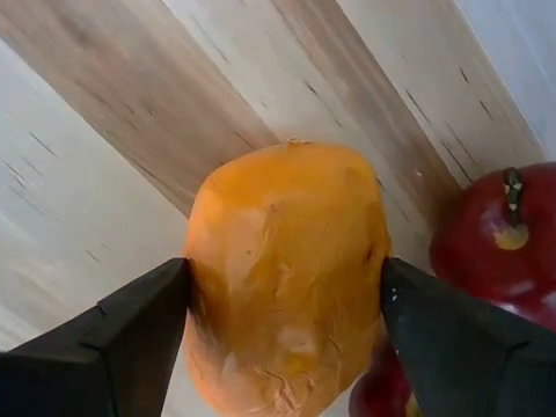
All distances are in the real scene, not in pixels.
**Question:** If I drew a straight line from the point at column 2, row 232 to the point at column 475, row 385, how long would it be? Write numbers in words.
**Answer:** five inches

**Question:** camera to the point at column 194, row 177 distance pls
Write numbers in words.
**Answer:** five inches

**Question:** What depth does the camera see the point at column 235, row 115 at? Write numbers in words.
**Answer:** five inches

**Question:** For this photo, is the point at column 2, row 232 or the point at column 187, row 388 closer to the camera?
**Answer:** the point at column 2, row 232

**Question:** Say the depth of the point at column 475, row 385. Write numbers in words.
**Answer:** three inches

